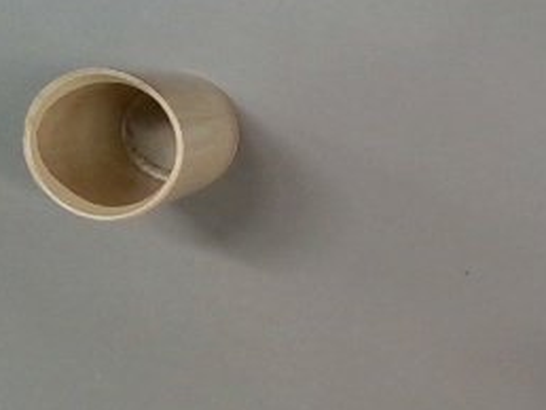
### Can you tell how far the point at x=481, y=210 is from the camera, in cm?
54.7 centimeters

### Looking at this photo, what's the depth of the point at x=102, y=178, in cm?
53.5 centimeters

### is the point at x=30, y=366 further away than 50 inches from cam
no

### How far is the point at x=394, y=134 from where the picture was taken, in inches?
21.7 inches

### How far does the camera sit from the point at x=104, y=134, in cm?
56.0 centimeters

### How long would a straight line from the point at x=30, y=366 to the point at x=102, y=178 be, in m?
0.174 meters

